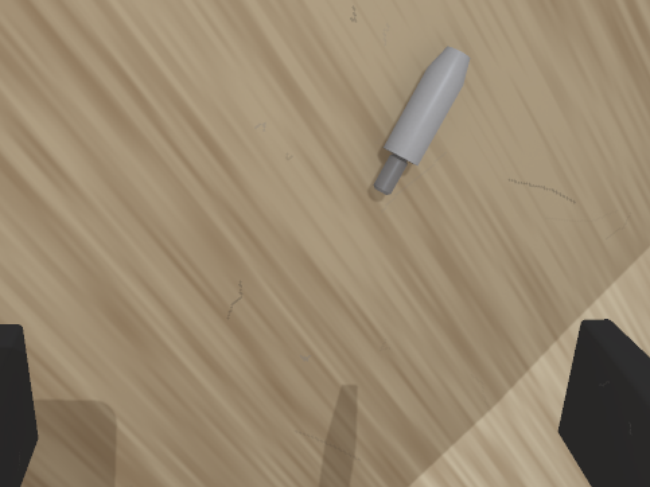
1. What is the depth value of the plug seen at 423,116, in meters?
Around 0.208 m.
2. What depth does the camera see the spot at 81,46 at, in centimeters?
Approximately 18.5 cm.
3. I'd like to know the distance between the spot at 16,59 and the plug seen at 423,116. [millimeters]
About 105 mm apart.
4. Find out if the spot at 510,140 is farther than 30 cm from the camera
No.
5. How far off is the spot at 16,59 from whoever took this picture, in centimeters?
It's 18.1 cm away.
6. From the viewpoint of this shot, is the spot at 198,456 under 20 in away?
Yes.
